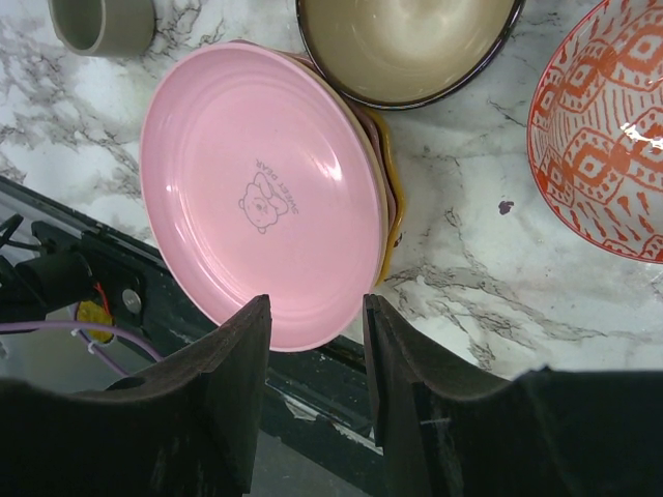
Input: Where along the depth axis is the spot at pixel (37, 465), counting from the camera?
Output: Its depth is about 4.0 centimetres.
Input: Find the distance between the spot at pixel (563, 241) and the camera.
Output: 24.0 centimetres from the camera.
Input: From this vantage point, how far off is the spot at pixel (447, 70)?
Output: About 21.5 centimetres from the camera.
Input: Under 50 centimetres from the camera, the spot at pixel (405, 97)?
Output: Yes
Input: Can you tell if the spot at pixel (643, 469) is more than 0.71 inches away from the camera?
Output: Yes
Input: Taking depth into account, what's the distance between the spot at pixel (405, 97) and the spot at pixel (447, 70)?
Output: Roughly 3.2 centimetres.
